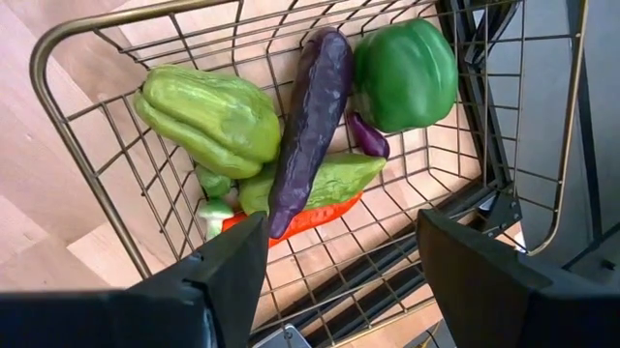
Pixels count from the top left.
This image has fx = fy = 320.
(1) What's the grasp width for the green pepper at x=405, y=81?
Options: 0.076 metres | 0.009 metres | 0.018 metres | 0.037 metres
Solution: 0.076 metres
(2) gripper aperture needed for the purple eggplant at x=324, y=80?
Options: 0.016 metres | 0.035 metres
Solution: 0.035 metres
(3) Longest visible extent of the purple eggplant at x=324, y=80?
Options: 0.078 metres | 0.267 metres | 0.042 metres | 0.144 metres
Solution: 0.144 metres
